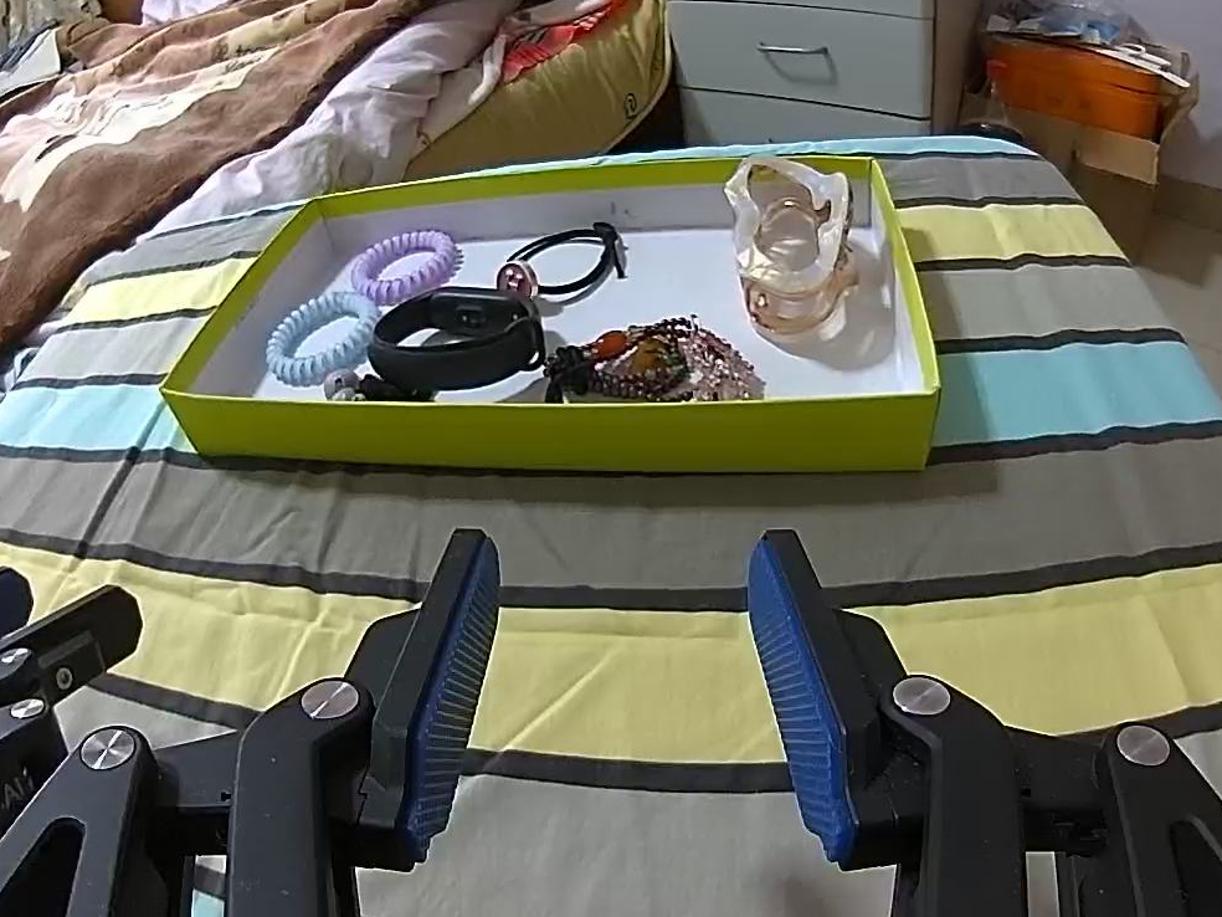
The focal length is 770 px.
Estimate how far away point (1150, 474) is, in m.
0.20
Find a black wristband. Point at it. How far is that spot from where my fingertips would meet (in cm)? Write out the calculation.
Where the fingertips would meet: at (624, 572), depth: about 12.9 cm
Black wristband: at (447, 364), depth: about 25.7 cm
Forward = object depth - fingertip depth = 25.7 - 12.9 = 12.8 cm
Right of the fingertips: about -5.9 cm
Down from the fingertips: about -3.5 cm
Straight-line distance = sqrt(forward^2 + right^2 + down^2) = sqrt(12.8^2 + (-5.9)^2 + (-3.5)^2) = 14.5 cm
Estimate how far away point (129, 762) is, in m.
0.06
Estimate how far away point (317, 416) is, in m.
0.24
